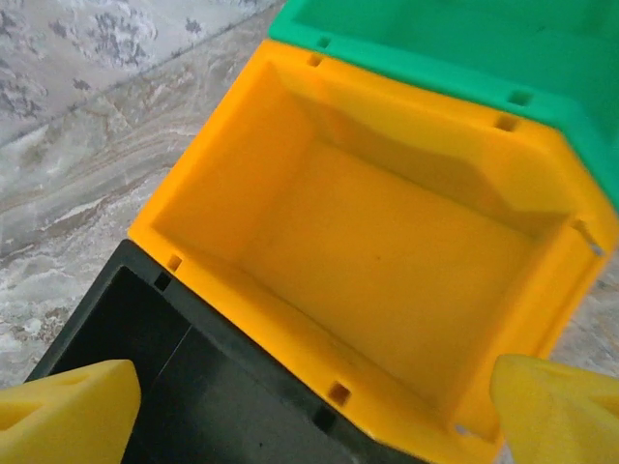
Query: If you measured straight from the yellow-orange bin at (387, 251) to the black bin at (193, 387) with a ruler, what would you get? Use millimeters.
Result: It's about 142 millimeters.
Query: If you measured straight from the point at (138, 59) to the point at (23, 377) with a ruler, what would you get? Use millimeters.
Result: It's about 268 millimeters.
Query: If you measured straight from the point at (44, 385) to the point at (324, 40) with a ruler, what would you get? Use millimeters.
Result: It's about 167 millimeters.
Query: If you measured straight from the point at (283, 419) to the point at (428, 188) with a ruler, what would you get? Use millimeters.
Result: It's about 152 millimeters.
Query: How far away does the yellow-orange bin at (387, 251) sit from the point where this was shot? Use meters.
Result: 0.215 meters from the camera.
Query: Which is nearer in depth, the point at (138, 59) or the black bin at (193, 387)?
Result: the black bin at (193, 387)
